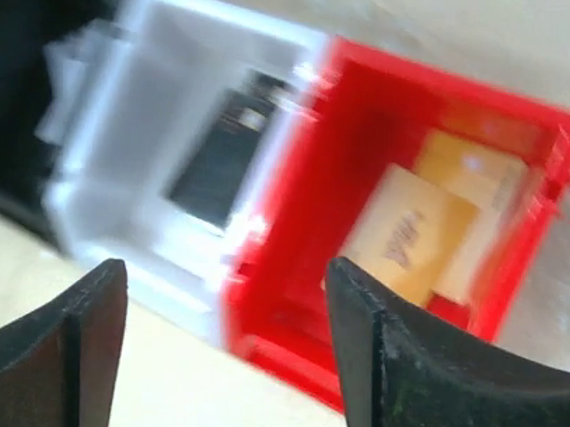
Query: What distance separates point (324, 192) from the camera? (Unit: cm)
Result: 33.3 centimeters.
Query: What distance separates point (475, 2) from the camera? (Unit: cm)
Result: 33.2 centimeters.
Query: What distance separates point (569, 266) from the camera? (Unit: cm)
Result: 30.8 centimeters.
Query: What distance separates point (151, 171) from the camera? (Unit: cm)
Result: 37.4 centimeters.
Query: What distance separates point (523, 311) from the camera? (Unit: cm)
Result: 31.2 centimeters.
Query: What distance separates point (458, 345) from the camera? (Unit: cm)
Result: 9.0 centimeters.
